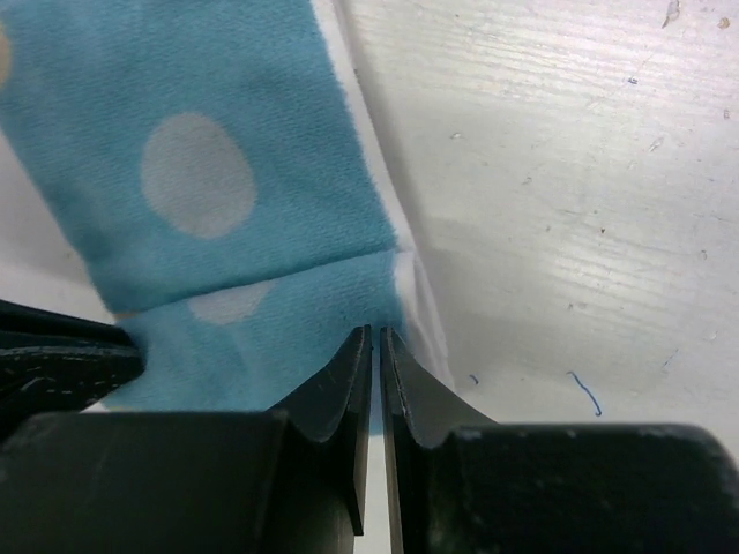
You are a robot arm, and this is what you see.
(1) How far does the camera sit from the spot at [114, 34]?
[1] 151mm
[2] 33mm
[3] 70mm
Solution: [1] 151mm
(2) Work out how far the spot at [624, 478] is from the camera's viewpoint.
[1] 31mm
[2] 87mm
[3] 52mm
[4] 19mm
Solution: [1] 31mm
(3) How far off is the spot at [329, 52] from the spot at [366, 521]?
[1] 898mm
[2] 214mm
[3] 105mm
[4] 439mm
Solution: [2] 214mm
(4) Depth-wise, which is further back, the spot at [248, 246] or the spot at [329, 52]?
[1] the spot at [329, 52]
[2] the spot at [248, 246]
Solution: [2] the spot at [248, 246]
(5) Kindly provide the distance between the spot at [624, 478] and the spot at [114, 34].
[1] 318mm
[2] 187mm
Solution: [2] 187mm
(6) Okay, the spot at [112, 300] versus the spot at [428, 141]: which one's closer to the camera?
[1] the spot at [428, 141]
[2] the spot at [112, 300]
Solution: [1] the spot at [428, 141]
